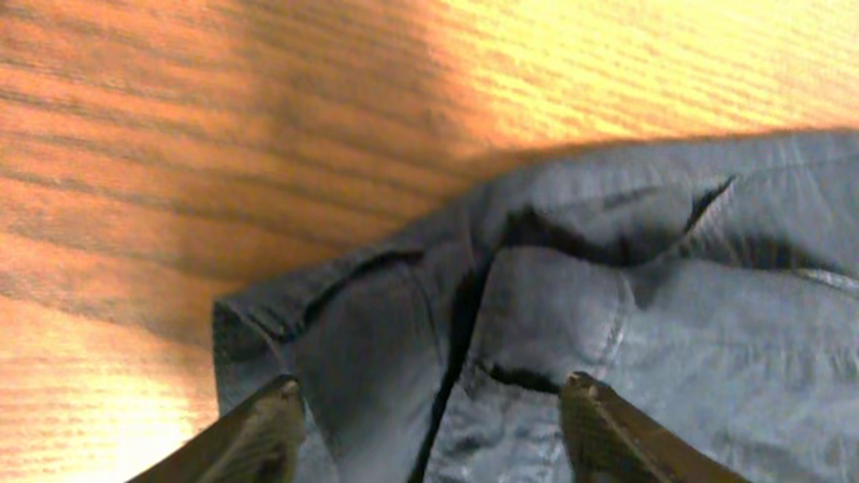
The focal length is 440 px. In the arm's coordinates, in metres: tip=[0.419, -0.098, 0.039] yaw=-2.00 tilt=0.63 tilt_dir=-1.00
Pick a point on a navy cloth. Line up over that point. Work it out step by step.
Navy cloth: pixel (646, 266)
Where the gripper would land: (380, 361)
Offset right in the picture ≈ 0.111 m
Offset up in the picture ≈ 0.030 m
Picture right, in the arm's axes = (cos(yaw), sin(yaw)) = (cos(-2.00), sin(-2.00)) = (-0.416, -0.909)
Picture up, in the arm's axes = (-sin(yaw), cos(yaw)) = (0.909, -0.416)
Move = offset right × picture right + offset up × picture up = 0.111 × (-0.416, -0.909) + 0.030 × (0.909, -0.416) = (-0.019, -0.113) m
Target = tip + move = (0.419, -0.098) + (-0.019, -0.113) = (0.400, -0.211) m
Length of the move = √((-0.019)² + (-0.113)²) = 0.115 m
Lined up already (within 0.02 m)? 0.115 ≥ 0.02, so no
